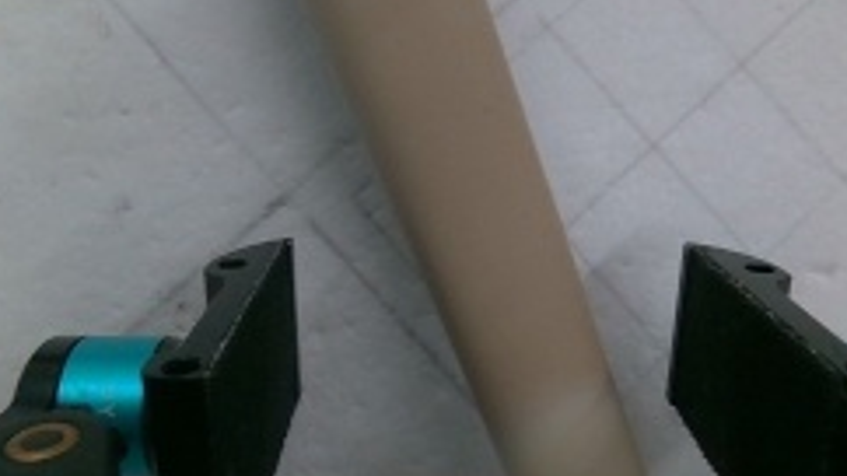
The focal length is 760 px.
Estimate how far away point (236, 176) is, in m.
0.111
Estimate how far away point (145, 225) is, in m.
0.110
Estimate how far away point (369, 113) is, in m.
0.084
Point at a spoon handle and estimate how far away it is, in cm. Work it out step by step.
Pixel: (495, 243)
Edges: (432, 284), (562, 231)
Apparent span = √((562 - 432)² + (284 - 231)²) = 140 px
True span ≈ 1.5 cm
Distance = focal length × true span / apparent span = 760 × 1.5 / 140 = 8.1 cm
